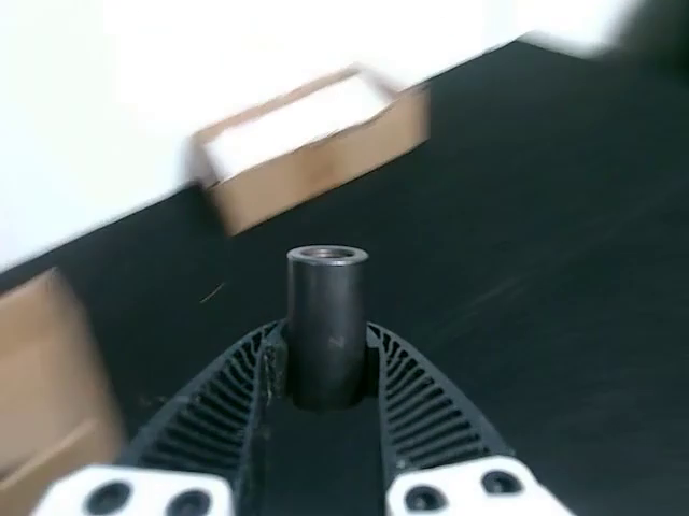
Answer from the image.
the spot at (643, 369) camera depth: 25.5 cm
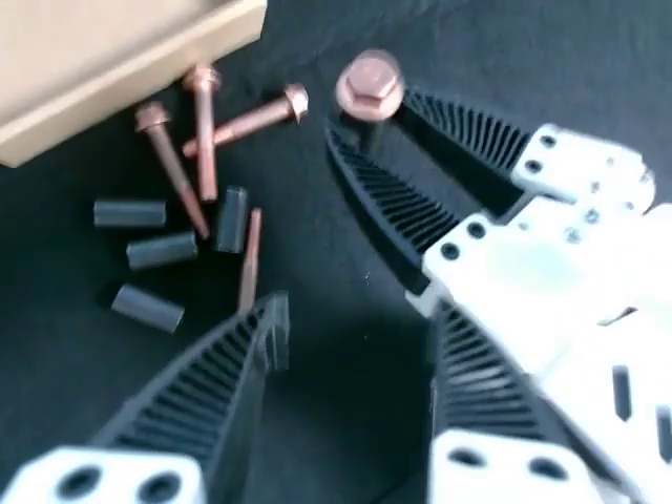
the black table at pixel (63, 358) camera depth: 25.4 cm
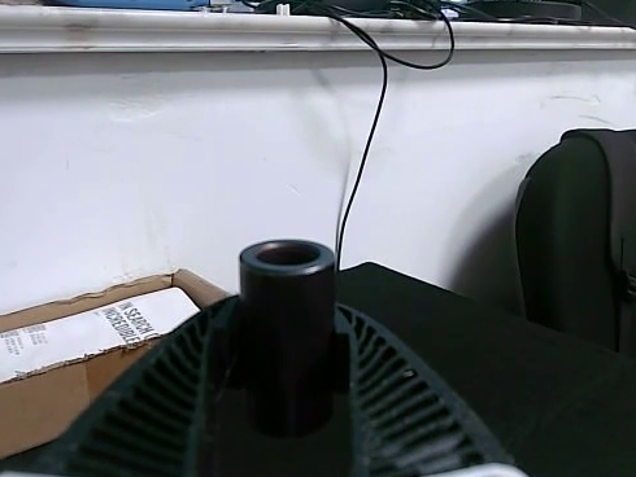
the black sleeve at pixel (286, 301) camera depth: 11.5 cm
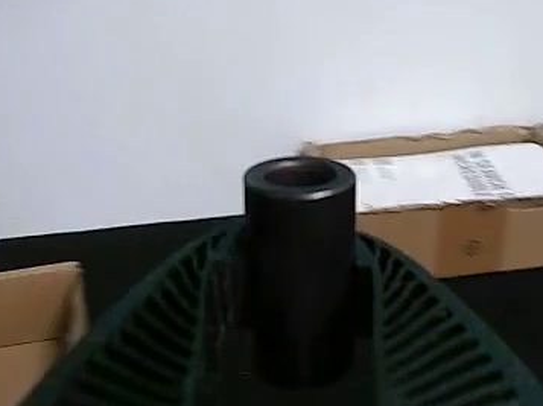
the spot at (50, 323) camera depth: 37.9 cm
